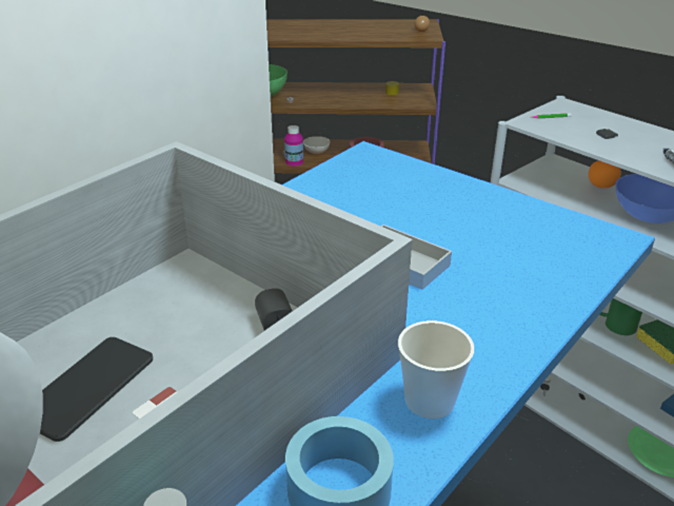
If I'm looking through this camera, how far away is the cup at (434, 351) (mm)? Answer: 794 mm
Estimate how far from the lens the phone at (90, 386) is. [mm] Answer: 791 mm
Depth estimate for the point at (294, 296), please. [mm] Answer: 924 mm
Is the point at (165, 384) nearer to the camera than the point at (135, 205), or the other way round? Answer: The point at (165, 384)
Tell me if the point at (228, 24) is farther away than the point at (460, 277). Answer: Yes
